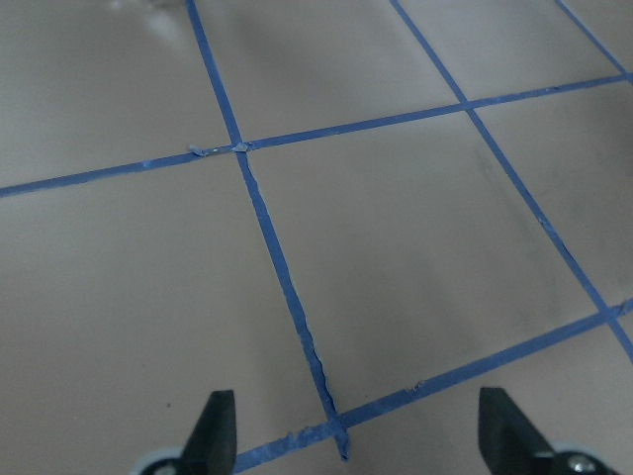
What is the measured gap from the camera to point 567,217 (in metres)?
0.423

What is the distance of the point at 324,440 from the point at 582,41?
1.852 feet

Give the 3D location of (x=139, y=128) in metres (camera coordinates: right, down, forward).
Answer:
(-0.155, -0.096, 0.396)

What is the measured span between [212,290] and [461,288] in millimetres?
195

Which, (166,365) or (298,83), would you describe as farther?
(298,83)

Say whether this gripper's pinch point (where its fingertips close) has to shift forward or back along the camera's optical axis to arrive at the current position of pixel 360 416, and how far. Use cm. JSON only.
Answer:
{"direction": "forward", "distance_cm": 14.9}

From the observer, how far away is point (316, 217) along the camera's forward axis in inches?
14.97

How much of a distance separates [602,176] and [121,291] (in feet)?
1.488

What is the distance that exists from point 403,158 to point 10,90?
0.350m

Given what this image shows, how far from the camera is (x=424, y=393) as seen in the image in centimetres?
32.3

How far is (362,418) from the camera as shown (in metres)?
0.308

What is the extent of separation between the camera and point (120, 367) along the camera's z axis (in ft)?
0.985

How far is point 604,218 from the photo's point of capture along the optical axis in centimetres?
42.9

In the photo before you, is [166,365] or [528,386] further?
[528,386]

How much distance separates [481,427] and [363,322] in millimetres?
197

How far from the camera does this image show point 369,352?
33.1 cm

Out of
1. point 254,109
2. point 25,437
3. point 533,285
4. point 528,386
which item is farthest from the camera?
point 254,109

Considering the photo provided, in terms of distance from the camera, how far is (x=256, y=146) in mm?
406

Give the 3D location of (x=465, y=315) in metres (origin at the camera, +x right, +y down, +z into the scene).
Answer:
(0.114, 0.059, 0.357)

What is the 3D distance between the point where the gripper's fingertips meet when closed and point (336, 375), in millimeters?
164

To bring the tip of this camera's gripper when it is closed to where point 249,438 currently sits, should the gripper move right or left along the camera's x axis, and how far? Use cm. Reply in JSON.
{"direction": "left", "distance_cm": 5.7}

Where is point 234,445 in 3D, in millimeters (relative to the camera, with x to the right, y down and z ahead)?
(-27, 67, 148)

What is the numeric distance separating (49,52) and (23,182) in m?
0.147

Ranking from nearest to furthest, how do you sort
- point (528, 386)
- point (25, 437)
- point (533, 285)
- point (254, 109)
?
point (25, 437) → point (528, 386) → point (533, 285) → point (254, 109)

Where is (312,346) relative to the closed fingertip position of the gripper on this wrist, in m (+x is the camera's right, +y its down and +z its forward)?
(-0.018, 0.019, 0.166)

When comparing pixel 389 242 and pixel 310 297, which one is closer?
pixel 310 297

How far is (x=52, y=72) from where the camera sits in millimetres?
411
